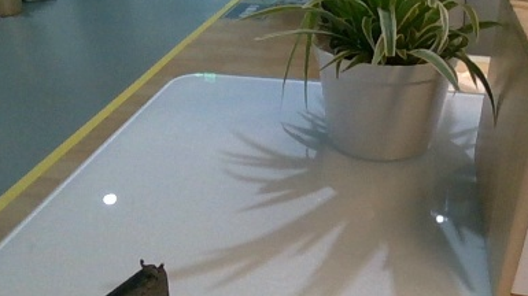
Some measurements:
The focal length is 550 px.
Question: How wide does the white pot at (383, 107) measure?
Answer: The white pot at (383, 107): about 5.5 in.

